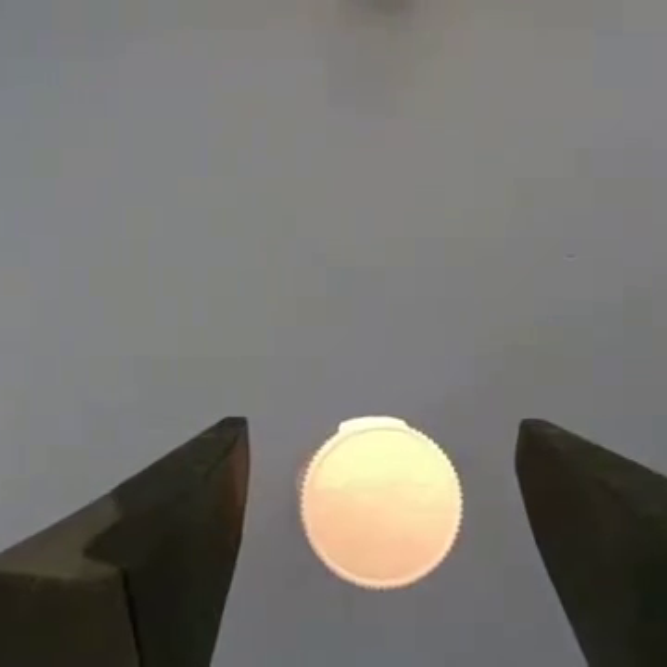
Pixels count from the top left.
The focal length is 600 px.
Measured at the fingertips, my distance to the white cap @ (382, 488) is 0.6 inches.
